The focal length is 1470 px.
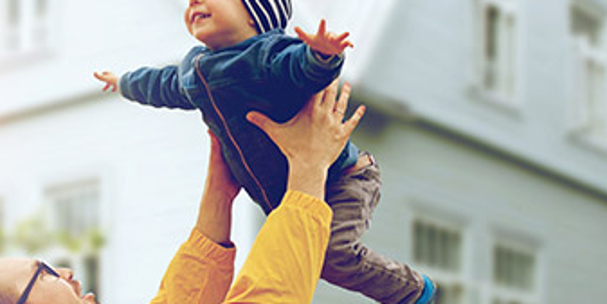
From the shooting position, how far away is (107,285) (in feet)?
44.4

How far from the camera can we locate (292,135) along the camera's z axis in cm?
250

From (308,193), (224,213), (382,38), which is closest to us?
(308,193)

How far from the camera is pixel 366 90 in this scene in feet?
42.8

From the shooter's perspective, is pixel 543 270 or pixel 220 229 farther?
pixel 543 270

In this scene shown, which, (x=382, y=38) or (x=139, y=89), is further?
(x=382, y=38)

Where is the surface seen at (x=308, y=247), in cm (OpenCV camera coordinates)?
(1, 16, 240)

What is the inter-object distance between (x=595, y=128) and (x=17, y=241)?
801cm

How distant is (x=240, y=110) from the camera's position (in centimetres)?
259

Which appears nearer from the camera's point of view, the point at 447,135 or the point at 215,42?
the point at 215,42

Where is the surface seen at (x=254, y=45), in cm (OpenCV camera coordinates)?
(-8, -18, 255)

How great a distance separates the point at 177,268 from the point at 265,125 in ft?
1.61

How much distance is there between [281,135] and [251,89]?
0.33 feet

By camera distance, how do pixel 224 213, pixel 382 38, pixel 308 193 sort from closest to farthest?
pixel 308 193
pixel 224 213
pixel 382 38

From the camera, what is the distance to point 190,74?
8.72 feet

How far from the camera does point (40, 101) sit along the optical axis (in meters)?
14.6

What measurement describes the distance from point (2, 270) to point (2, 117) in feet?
41.1

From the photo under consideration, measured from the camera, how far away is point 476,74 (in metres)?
15.5

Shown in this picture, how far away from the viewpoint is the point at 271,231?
240 centimetres

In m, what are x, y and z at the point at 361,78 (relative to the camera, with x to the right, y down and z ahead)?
(0.51, -0.65, 13.02)

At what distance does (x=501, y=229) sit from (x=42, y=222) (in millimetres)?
5197

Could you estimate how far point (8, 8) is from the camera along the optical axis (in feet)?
50.4

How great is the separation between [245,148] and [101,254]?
11216 millimetres
